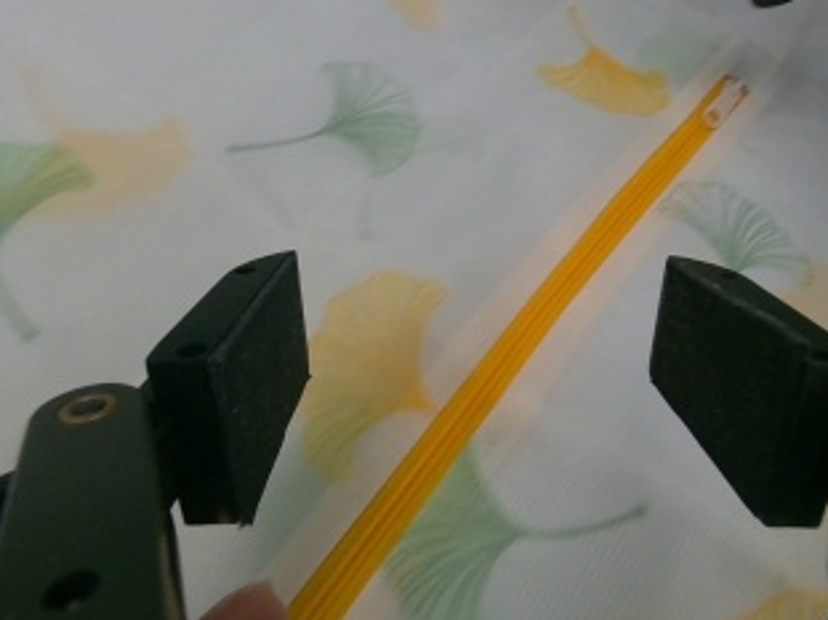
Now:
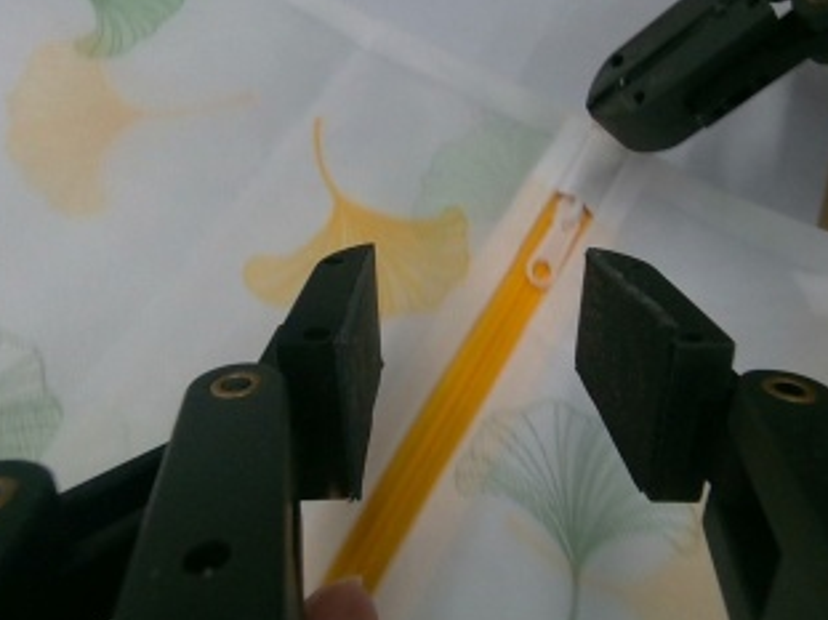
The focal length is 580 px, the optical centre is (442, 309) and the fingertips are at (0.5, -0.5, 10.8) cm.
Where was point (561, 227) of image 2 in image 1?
[728, 94]
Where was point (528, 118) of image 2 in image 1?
[707, 37]
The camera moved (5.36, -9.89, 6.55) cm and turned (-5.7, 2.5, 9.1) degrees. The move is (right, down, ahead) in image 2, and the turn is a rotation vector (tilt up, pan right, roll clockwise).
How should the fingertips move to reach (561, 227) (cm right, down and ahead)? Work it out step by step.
Same point in image 1: (728, 94)
Lens distortion: small
Without the rotation = (728, 94) rotated by (5.7, -2.5, -9.1) degrees = (667, -12)
Shift in y = -12 - 227 = -239 px
Pixels from centre = -12 - 309 = -321 px
Depth = (focal length * move down - pixels from centre * move ahead) / shift = (580 * (-9.89) - (-321) * 6.55) / (-239) = (-5736.2 - (-2102.55)) / (-239) = -3633.65 / (-239) = 15.2 cm
Right of the camera = (x - centre x) * depth / focal length = (561 - 442) * 15.2 / 580 = 3.1 cm
Down from the camera = (y - centre y) * depth / focal length = (227 - 309) * 15.2 / 580 = -2.1 cm
Offset = (right, down, depth) - fingertips = (3.1, -2.1, 15.2) - (0.5, -0.5, 10.8) = (2.6, -1.6, 4.4) cm
Is that point where the fingertips would close? no
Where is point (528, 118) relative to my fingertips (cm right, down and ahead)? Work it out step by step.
Same point in image 1: (707, 37)
Lens distortion: small
Without the rotation = (707, 37) rotated by (5.7, -2.5, -9.1) degrees = (639, -70)
Shift in y = -70 - 118 = -188 px
Pixels from centre = -70 - 309 = -379 px
Depth = (focal length * move down - pixels from centre * move ahead) / shift = (580 * (-9.89) - (-379) * 6.55) / (-188) = (-5736.2 - (-2482.45)) / (-188) = -3253.75 / (-188) = 17.3 cm
Right of the camera = (x - centre x) * depth / focal length = (528 - 442) * 17.3 / 580 = 2.6 cm
Down from the camera = (y - centre y) * depth / focal length = (118 - 309) * 17.3 / 580 = -5.7 cm
Offset = (right, down, depth) - fingertips = (2.6, -5.7, 17.3) - (0.5, -0.5, 10.8) = (2.1, -5.2, 6.5) cm
Is that point where the fingertips would close? no
